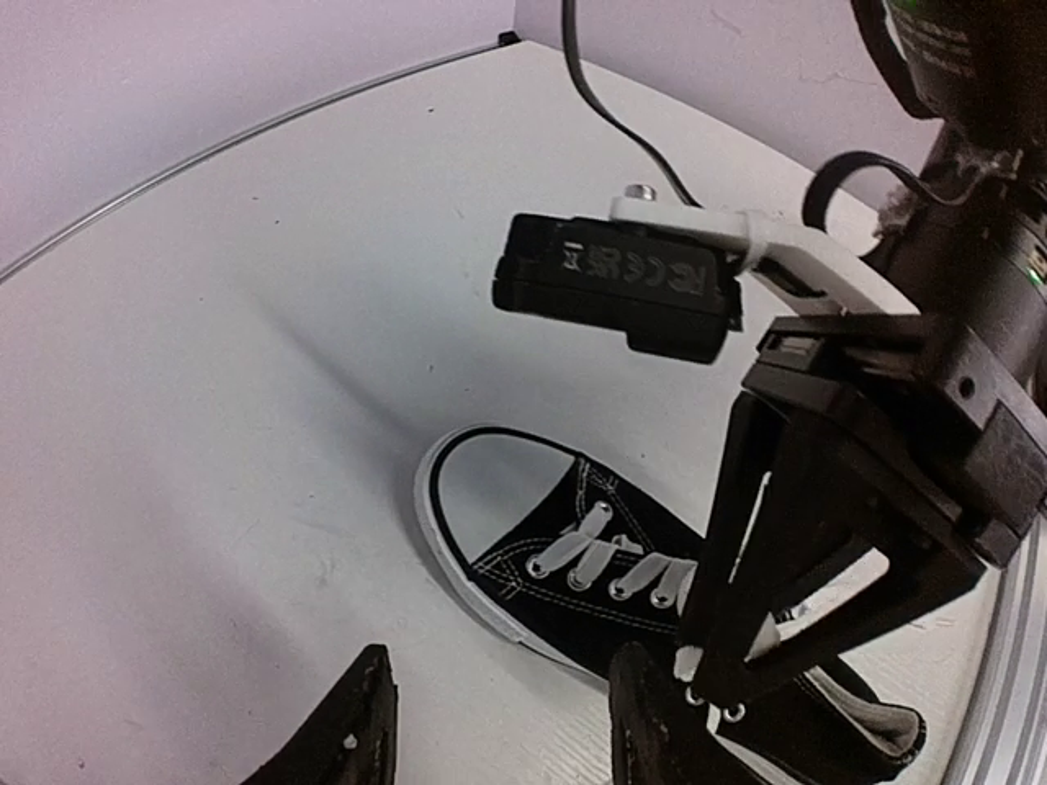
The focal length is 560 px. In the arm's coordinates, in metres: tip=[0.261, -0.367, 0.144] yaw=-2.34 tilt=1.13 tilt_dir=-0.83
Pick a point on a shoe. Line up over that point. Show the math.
Shoe: pixel (561, 555)
Spot straight below the gripper: (473, 721)
Gap right in the image ≈ 0.031 m
Gap up in the image ≈ 0.060 m
Image right, in the arm's axes = (cos(yaw), sin(yaw)) = (cos(-2.34), sin(-2.34)) = (-0.696, -0.718)
Image up, in the arm's axes = (-sin(yaw), cos(yaw)) = (0.718, -0.696)
Move = gap right · image right + gap up · image up = 0.031 · (-0.696, -0.718) + 0.060 · (0.718, -0.696) = (0.022, -0.064) m
New position = tip + move = (0.261, -0.367) + (0.022, -0.064) = (0.283, -0.431) m
Distance to move = √(0.022² + (-0.064)²) = 0.068 m
Lined up before the move (within 0.02 m)? 0.068 ≥ 0.02, so no
